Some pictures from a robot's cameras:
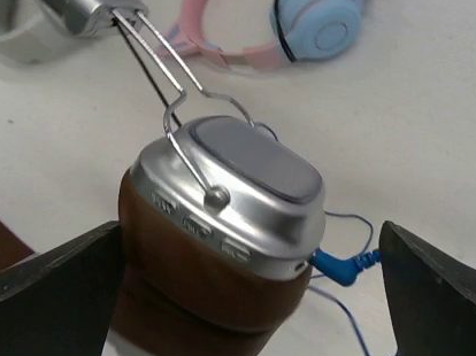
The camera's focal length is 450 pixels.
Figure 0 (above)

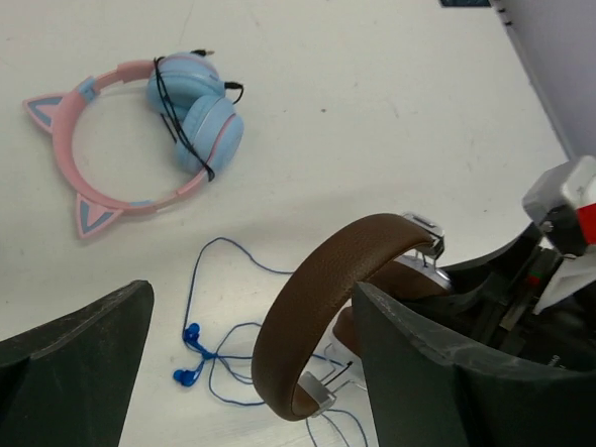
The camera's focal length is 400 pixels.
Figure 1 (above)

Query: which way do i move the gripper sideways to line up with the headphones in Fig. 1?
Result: left
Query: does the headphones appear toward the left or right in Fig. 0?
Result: right
